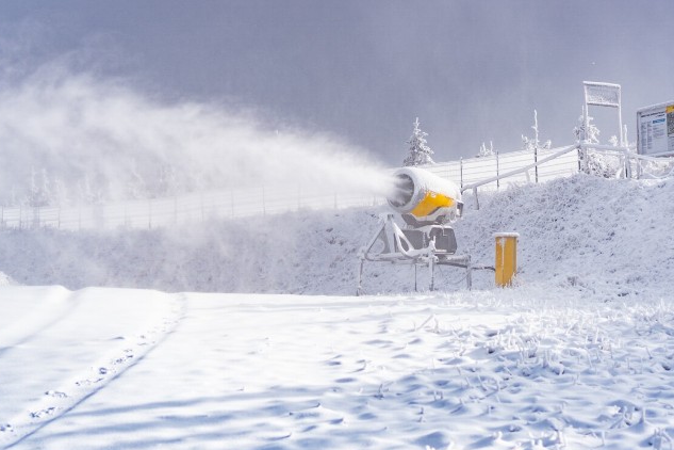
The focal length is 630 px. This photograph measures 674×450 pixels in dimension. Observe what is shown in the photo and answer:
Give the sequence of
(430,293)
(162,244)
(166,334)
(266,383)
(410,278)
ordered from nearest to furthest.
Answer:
1. (266,383)
2. (166,334)
3. (430,293)
4. (410,278)
5. (162,244)

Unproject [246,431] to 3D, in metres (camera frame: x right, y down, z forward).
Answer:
(-0.84, 1.91, 5.99)

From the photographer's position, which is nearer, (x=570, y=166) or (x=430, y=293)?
(x=430, y=293)

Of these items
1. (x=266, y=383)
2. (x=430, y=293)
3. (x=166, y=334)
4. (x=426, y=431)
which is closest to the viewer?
(x=426, y=431)

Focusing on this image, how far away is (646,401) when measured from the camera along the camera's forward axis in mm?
6760

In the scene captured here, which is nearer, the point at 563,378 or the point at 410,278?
the point at 563,378

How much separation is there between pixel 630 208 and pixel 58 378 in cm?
2081

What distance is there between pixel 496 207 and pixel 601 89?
8191mm

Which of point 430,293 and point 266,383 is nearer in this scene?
point 266,383

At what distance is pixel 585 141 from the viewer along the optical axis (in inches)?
1093

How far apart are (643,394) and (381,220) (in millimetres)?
14234

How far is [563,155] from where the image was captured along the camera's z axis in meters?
29.4

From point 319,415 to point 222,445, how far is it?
3.67 feet

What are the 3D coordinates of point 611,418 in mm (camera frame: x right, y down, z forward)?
(2722, 1912, 6287)

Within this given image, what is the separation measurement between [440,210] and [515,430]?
15.4 metres

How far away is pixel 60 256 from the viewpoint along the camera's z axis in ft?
124

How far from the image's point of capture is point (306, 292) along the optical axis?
28383 millimetres

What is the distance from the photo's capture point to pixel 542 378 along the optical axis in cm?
769

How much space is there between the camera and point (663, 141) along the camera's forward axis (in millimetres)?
26853

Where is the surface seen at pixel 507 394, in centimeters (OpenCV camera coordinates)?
(191, 188, 712)

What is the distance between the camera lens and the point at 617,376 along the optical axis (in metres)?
7.59

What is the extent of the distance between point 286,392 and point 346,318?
494cm

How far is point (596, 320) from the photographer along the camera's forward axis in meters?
10.8
